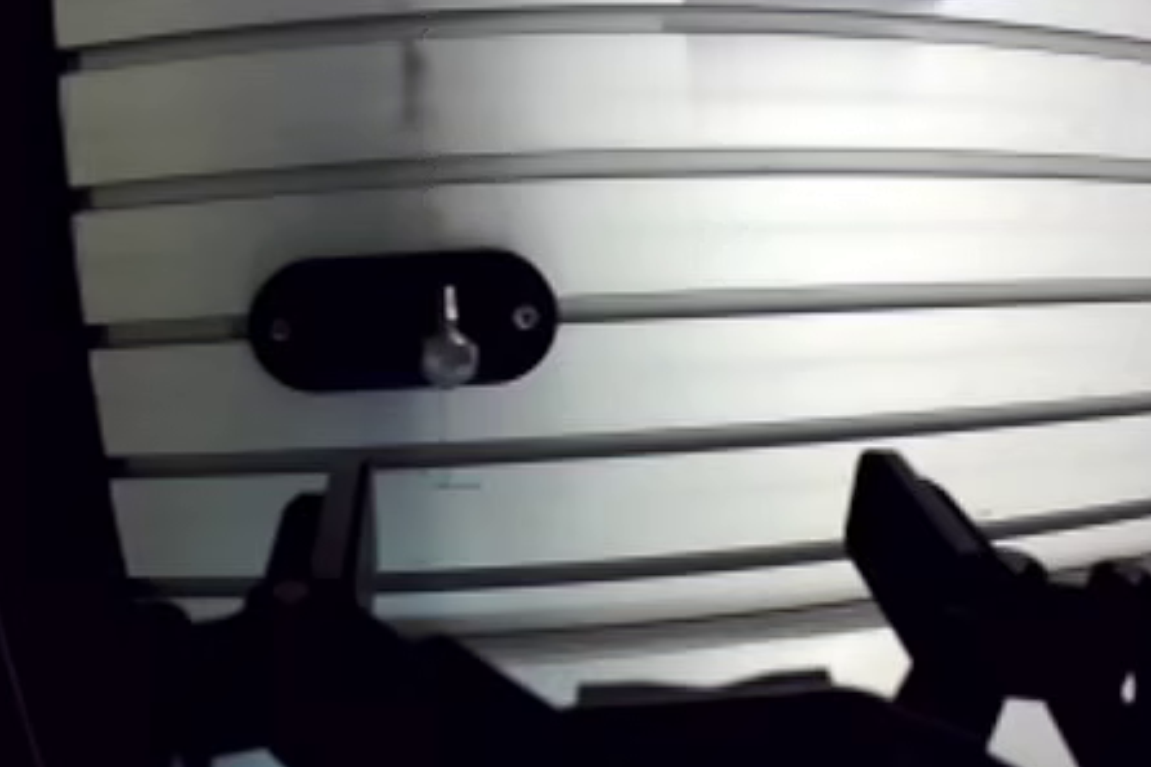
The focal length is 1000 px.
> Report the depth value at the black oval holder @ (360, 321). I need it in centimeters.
32.6
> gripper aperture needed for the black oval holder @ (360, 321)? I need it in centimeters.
4.5
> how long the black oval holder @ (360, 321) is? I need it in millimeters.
105
